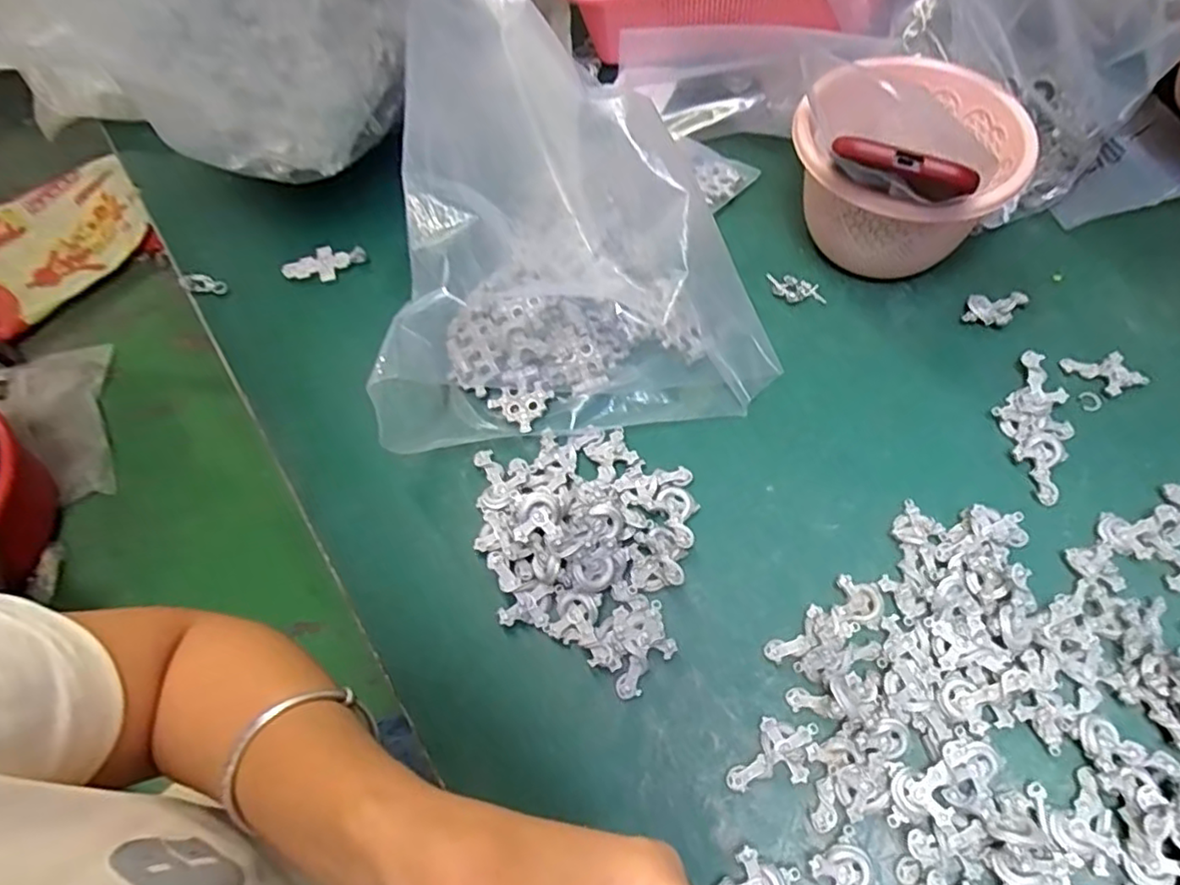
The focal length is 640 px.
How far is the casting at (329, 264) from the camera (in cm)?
47.8
